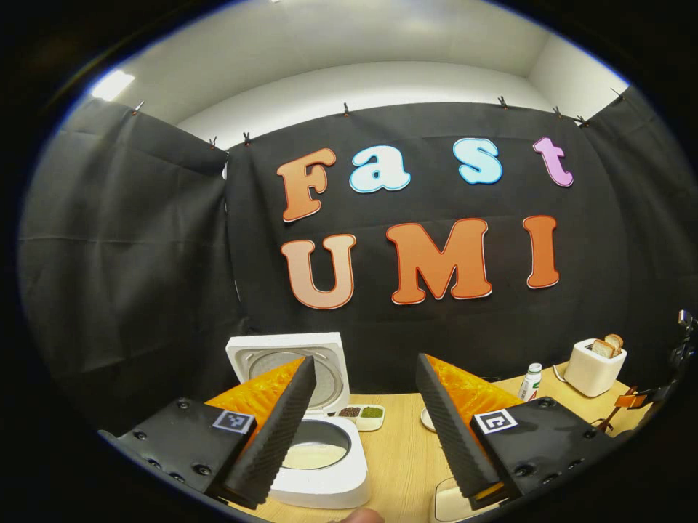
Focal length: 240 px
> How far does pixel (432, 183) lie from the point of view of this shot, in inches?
Around 30.5 inches
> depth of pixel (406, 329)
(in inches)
Around 31.7 inches
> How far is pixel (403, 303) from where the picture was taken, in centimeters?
Around 79.8 centimeters
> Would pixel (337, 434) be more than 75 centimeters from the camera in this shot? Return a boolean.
False
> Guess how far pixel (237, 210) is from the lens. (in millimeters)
Around 1047 millimeters
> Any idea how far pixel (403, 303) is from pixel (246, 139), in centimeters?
Around 128.3 centimeters
